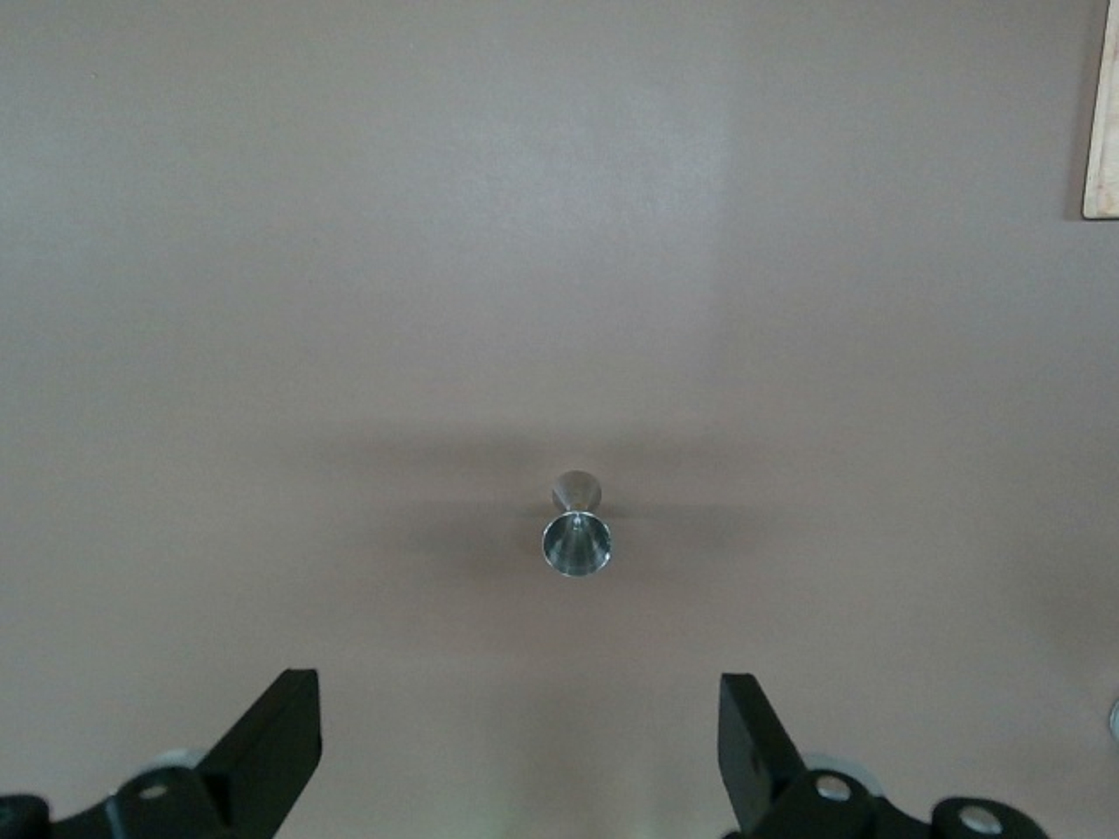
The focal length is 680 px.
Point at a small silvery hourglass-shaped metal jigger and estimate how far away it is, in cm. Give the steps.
Pixel: (577, 537)
Edges: (549, 523), (604, 523)
Apparent span = 604 - 549 = 55 px
Real span ≈ 3.7 cm
Distance from the camera = focal length · real span / apparent span = 680 · 3.7 / 55 = 45.7 cm
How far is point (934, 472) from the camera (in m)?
0.57
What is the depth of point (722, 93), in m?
0.51
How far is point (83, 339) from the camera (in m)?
0.54
